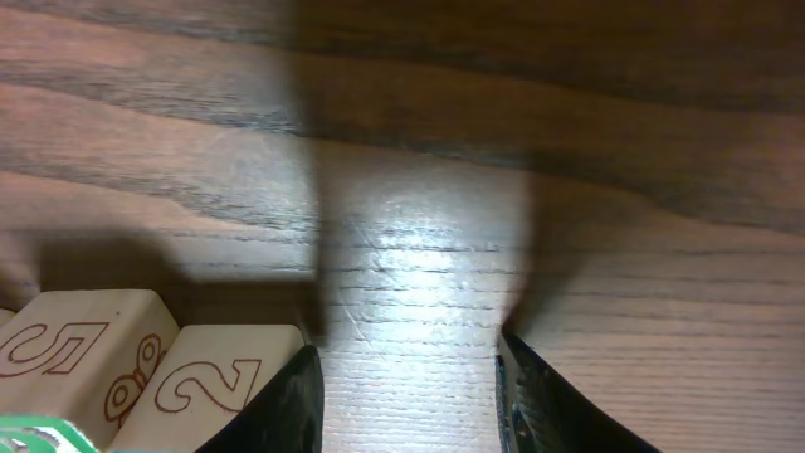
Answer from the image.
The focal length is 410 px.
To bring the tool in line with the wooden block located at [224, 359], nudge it left.
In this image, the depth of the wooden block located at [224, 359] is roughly 3in.
